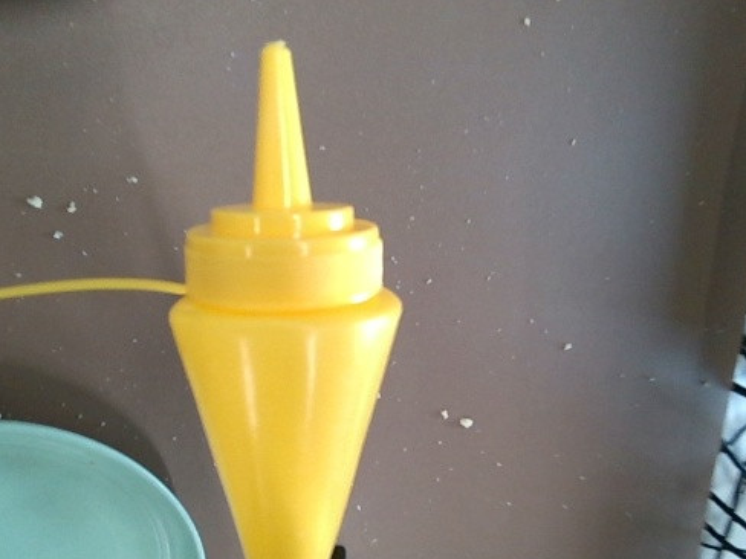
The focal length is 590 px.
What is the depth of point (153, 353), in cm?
27.4
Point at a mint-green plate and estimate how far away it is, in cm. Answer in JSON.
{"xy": [11, 539], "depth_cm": 28.1}
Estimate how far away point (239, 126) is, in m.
0.249
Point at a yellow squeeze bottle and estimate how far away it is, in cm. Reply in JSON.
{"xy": [286, 318], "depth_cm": 10.2}
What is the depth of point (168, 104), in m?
0.237
